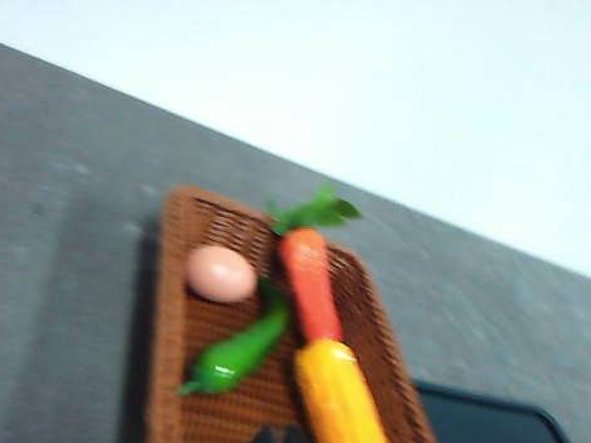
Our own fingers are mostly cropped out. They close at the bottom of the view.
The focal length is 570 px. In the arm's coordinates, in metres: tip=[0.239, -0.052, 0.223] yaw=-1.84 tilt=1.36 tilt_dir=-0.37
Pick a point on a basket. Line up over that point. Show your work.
Basket: at (193, 442)
Going straight down, the gripper lands: below the image
Error right in the image ≈ 0.027 m
Error up in the image ≈ 0.160 m
Image right, in the arm's axes = (cos(yaw), sin(yaw)) = (cos(-1.84), sin(-1.84)) = (-0.266, -0.964)
Image up, in the arm's axes = (-sin(yaw), cos(yaw)) = (0.964, -0.266)
Move = error right · image right + error up · image up = 0.027 · (-0.266, -0.964) + 0.160 · (0.964, -0.266) = (0.147, -0.069) m
Target = tip + move = (0.239, -0.052) + (0.147, -0.069) = (0.386, -0.121) m
Distance to move = √(0.147² + (-0.069)²) = 0.162 m
Already lined up (within 0.02 m)? 0.162 ≥ 0.02, so no
